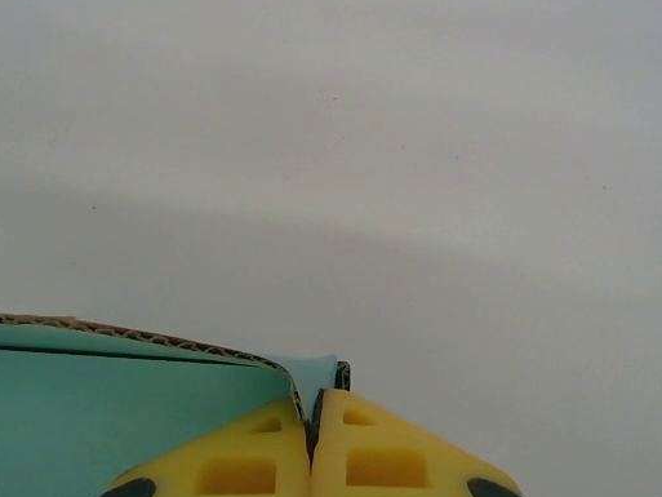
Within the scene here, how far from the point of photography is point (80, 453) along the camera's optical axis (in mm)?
187

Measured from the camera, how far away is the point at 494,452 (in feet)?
0.665

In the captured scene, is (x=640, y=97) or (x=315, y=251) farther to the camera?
(x=640, y=97)

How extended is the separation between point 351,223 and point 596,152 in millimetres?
140

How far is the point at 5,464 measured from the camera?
0.608ft

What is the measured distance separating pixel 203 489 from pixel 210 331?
0.163 metres

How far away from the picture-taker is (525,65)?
1.015ft

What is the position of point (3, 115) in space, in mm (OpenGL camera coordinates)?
(-199, 81, -291)

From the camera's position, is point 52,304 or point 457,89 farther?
point 457,89

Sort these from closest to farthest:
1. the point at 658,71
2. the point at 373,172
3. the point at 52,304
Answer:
the point at 52,304, the point at 373,172, the point at 658,71

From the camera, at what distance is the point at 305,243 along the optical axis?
24.8 cm

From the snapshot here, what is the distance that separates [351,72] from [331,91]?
0.065 feet

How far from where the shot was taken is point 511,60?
1.021ft

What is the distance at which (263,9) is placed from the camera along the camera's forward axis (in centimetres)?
33.8

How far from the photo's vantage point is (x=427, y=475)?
66mm

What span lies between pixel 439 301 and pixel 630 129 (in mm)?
156

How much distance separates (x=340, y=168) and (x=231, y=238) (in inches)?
2.74

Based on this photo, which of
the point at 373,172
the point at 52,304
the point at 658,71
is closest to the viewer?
the point at 52,304

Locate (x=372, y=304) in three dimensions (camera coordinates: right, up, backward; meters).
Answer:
(0.019, -0.025, -0.233)

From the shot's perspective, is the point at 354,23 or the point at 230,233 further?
the point at 354,23

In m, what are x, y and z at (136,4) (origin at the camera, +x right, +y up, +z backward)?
(-0.137, 0.172, -0.342)

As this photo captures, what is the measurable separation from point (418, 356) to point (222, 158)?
0.147 metres

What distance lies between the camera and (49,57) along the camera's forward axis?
316mm
